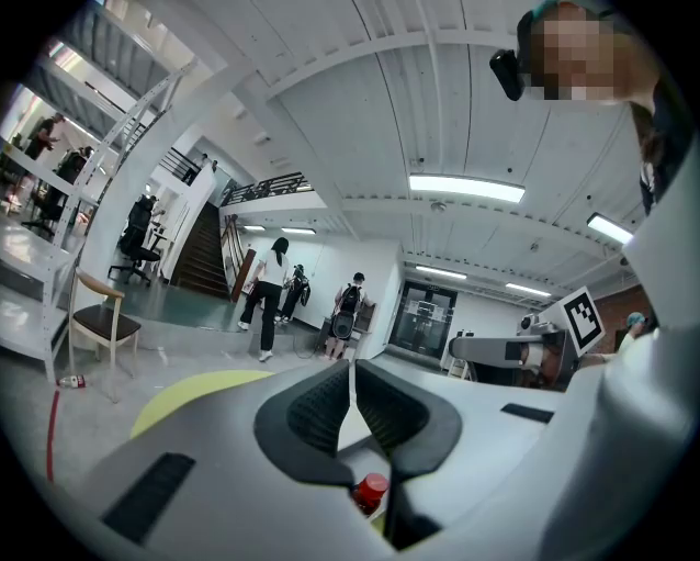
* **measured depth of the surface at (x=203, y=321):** 60.6 inches
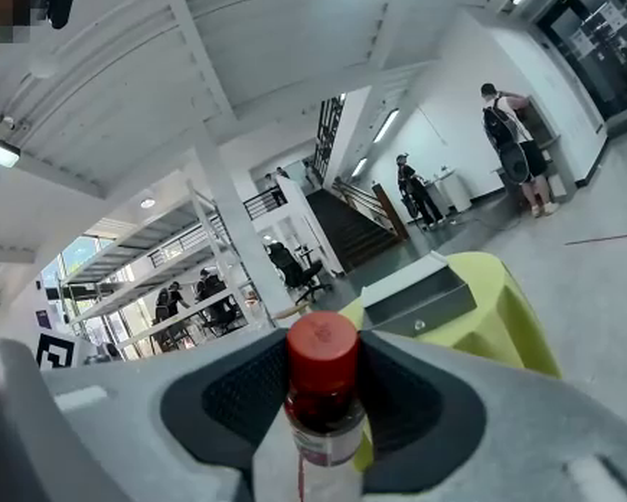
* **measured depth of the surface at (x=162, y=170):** 87.3 inches
